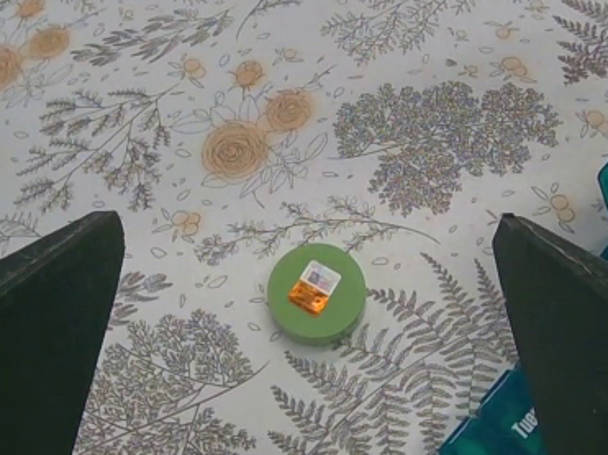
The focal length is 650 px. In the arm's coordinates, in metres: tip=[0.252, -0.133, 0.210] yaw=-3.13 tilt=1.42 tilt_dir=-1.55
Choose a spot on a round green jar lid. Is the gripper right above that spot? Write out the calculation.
Round green jar lid: pixel (322, 328)
Spot straight below the gripper: (329, 392)
Offset right in the picture ≈ -0.004 m
Offset up in the picture ≈ 0.027 m
Picture right, in the arm's axes = (cos(yaw), sin(yaw)) = (cos(-3.13), sin(-3.13)) = (-1.000, -0.012)
Picture up, in the arm's axes = (-sin(yaw), cos(yaw)) = (0.012, -1.000)
Move = offset right × picture right + offset up × picture up = -0.004 × (-1.000, -0.012) + 0.027 × (0.012, -1.000) = (0.004, -0.027) m
New position = tip + move = (0.252, -0.133) + (0.004, -0.027) = (0.256, -0.160) m
Distance to move = √(0.004² + (-0.027)²) = 0.027 m
Lined up (within 0.02 m)? 0.027 ≥ 0.02, so no
